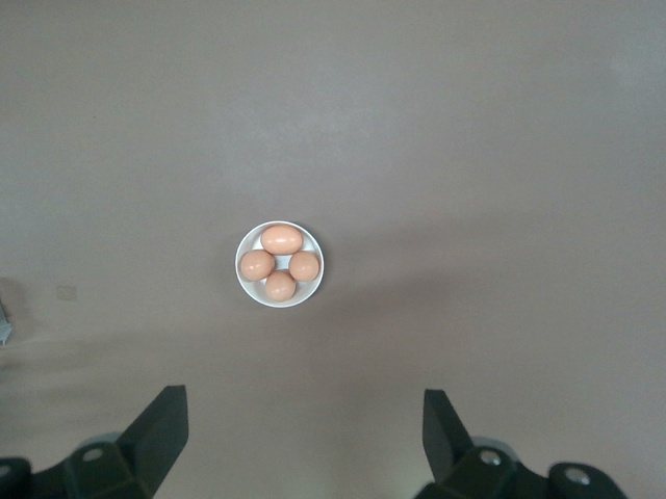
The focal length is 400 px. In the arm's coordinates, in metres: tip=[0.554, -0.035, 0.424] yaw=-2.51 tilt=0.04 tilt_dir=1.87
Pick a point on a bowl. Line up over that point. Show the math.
Bowl: pixel (255, 288)
Where the gripper would land: (328, 248)
Error right in the picture ≈ -0.102 m
Error up in the picture ≈ -0.049 m
Picture right, in the arm's axes = (cos(yaw), sin(yaw)) = (cos(-2.51), sin(-2.51)) = (-0.807, -0.590)
Picture up, in the arm's axes = (-sin(yaw), cos(yaw)) = (0.590, -0.807)
Move = error right * picture right + error up * picture up = -0.102 * (-0.807, -0.590) + (-0.049) * (0.590, -0.807) = (0.053, 0.100) m
Target = tip + move = (0.554, -0.035) + (0.053, 0.100) = (0.607, 0.065) m
Distance to move = sqrt(0.053^2 + 0.100^2) = 0.113 m
Lined up to begin with (within 0.02 m)? 0.113 >= 0.02, so no
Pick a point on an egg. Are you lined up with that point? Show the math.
Egg: pixel (281, 239)
Where the gripper would land: (328, 248)
Error right in the picture ≈ -0.063 m
Error up in the picture ≈ 0.019 m
Picture right, in the arm's axes = (cos(yaw), sin(yaw)) = (cos(-2.51), sin(-2.51)) = (-0.807, -0.590)
Picture up, in the arm's axes = (-sin(yaw), cos(yaw)) = (0.590, -0.807)
Move = error right * picture right + error up * picture up = -0.063 * (-0.807, -0.590) + 0.019 * (0.590, -0.807) = (0.062, 0.022) m
Target = tip + move = (0.554, -0.035) + (0.062, 0.022) = (0.616, -0.013) m
Distance to move = sqrt(0.062^2 + 0.022^2) = 0.066 m
Lined up (within 0.02 m)? 0.066 >= 0.02, so no
